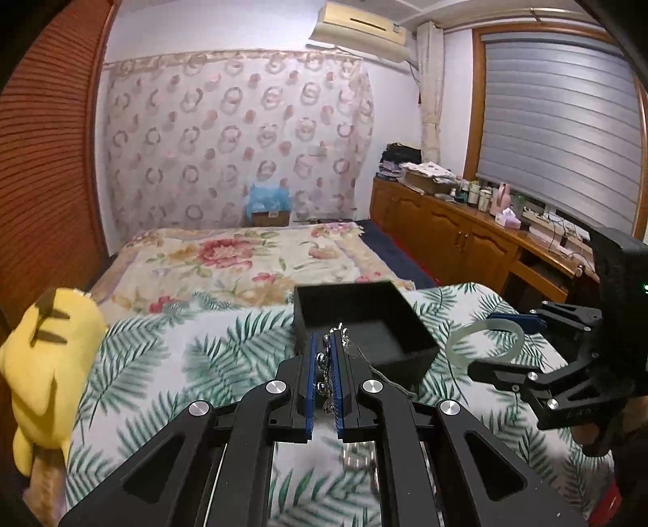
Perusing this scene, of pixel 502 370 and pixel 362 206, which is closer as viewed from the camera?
pixel 502 370

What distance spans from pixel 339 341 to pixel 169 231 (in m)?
1.40

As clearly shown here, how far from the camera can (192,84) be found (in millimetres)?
1281

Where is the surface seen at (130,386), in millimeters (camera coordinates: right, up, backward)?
(-212, -121, -192)

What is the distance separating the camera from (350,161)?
202.7 centimetres

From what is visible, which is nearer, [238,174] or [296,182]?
[238,174]

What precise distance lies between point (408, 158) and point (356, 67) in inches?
38.16

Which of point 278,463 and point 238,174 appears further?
point 238,174

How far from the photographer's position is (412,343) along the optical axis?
0.27m

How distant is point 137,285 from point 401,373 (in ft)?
3.05

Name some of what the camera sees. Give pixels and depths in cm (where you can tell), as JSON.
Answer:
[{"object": "open black box", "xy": [361, 320], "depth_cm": 33.0}, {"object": "yellow plush toy", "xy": [49, 357]}, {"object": "silver hair comb", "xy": [324, 361]}]

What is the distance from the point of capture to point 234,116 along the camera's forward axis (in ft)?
5.11

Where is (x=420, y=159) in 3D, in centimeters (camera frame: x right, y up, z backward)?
(87.2, 104.2, -193.9)

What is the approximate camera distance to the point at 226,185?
5.950ft

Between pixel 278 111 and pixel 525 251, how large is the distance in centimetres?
197.8

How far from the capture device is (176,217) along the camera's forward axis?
1.76 meters

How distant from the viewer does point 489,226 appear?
118.3 centimetres

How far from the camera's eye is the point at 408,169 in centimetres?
171.6
